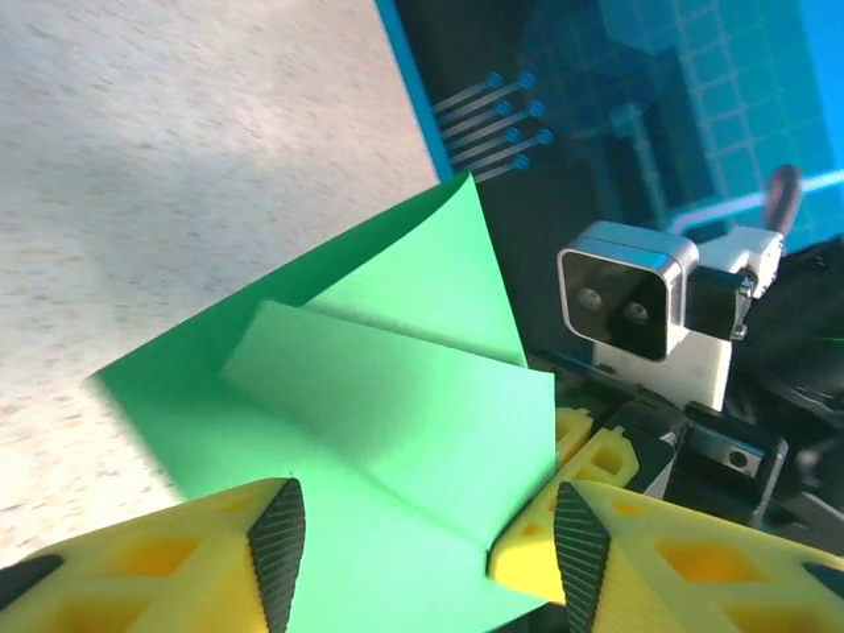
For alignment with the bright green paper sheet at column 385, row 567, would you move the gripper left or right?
left
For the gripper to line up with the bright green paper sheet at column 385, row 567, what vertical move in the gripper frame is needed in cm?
down by 4.5 centimeters
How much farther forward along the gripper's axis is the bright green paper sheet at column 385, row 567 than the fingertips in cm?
~2.1 centimeters
